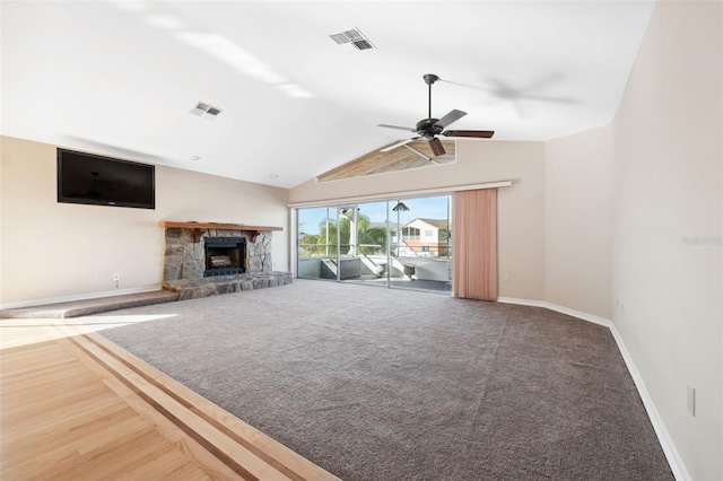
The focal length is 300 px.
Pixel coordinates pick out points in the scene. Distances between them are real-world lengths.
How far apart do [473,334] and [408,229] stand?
3.60 meters

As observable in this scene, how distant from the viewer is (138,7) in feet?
9.07

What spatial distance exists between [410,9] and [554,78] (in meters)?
1.69

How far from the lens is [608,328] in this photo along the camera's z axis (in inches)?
151

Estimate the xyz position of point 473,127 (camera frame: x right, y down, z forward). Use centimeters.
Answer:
(182, -184, 480)

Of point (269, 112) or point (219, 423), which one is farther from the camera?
point (269, 112)

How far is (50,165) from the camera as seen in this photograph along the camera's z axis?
477 cm

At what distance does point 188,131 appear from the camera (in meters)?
5.04

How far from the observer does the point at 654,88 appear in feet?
6.81

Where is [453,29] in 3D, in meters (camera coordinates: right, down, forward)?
(0.77, -1.76, 2.47)

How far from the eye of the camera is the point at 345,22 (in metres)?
2.69

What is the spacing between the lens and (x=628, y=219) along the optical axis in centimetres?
287

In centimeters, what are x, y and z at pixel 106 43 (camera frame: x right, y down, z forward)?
(-268, -208, 312)

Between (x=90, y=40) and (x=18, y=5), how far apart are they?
1.69ft

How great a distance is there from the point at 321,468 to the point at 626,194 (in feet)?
11.8

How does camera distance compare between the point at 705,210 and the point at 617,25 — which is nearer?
the point at 705,210

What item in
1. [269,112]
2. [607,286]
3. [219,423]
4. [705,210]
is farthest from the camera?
[269,112]

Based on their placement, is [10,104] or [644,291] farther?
[10,104]

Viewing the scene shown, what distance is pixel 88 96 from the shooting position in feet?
12.7

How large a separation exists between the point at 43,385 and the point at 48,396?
26 centimetres

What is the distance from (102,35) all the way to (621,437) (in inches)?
214

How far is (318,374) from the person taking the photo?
249 centimetres

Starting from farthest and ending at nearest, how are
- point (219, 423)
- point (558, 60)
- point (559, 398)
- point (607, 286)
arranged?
1. point (607, 286)
2. point (558, 60)
3. point (559, 398)
4. point (219, 423)
